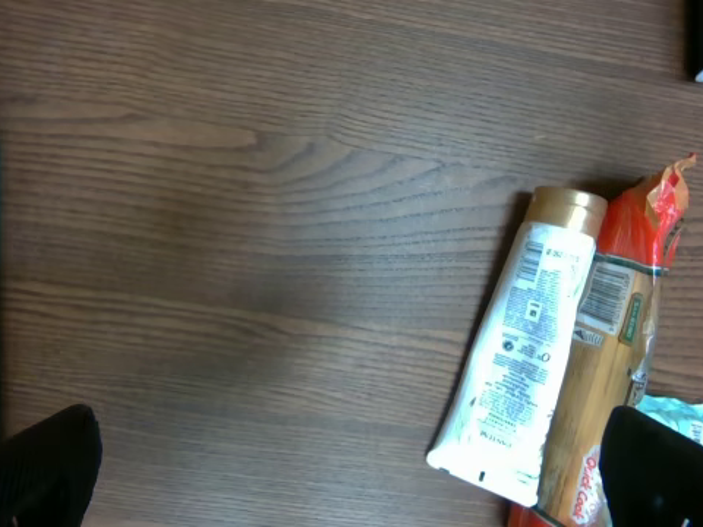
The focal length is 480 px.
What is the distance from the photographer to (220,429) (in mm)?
336

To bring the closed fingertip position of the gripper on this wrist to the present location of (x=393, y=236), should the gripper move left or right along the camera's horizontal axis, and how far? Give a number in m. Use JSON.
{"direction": "right", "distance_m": 0.032}

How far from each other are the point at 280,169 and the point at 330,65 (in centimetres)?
7.9

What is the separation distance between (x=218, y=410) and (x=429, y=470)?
16.2 centimetres

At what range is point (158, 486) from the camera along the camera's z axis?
33.4 centimetres

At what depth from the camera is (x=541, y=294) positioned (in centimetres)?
31.0

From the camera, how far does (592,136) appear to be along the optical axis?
13.76 inches

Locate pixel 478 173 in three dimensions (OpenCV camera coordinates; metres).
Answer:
(0.091, -0.065, 0.343)

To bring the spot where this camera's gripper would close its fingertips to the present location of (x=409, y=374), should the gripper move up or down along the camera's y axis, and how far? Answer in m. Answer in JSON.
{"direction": "down", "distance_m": 0.046}

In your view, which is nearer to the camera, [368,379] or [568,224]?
[568,224]

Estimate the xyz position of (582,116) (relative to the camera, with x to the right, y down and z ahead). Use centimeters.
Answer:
(16.8, -10.7, 34.8)

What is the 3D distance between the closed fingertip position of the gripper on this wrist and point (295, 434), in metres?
0.265

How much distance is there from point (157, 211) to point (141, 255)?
0.032m

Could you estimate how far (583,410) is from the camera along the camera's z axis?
0.309 meters

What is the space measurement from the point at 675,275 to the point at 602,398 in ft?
0.421

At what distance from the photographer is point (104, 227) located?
0.319m

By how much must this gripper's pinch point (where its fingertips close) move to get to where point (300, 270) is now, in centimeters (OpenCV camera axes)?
(-3.3, -2.9, 23.9)

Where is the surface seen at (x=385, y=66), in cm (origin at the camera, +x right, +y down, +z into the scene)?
(2.4, -13.7, 33.1)

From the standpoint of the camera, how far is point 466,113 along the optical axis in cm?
33.9

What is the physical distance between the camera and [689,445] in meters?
0.073

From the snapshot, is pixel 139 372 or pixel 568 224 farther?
pixel 139 372

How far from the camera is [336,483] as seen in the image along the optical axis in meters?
0.347

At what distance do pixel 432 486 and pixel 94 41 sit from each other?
15.49 inches

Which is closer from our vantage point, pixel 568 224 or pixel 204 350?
pixel 568 224

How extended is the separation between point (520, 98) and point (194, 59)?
0.754 ft
